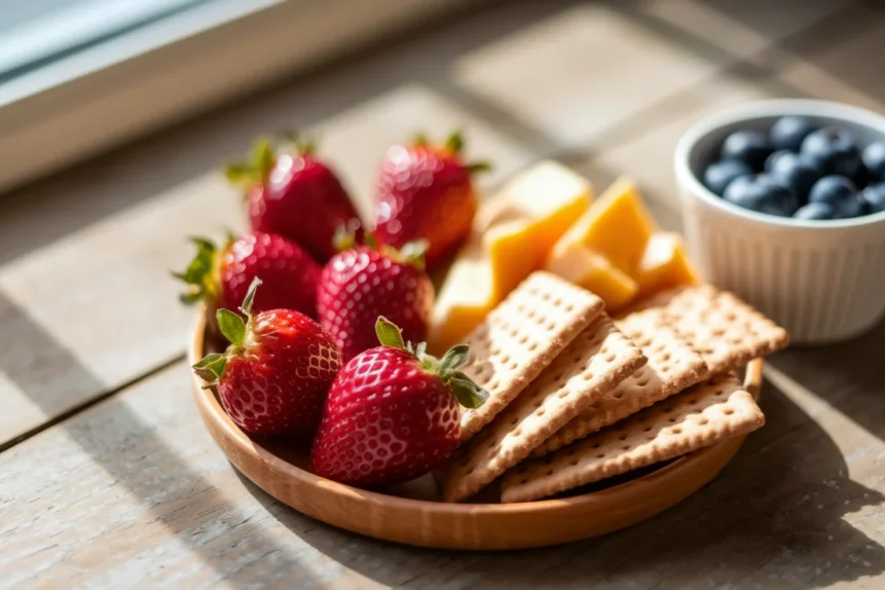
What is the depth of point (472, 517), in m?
0.607
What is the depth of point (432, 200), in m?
0.694
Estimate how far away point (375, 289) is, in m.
0.645
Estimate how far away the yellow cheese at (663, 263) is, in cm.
68.1
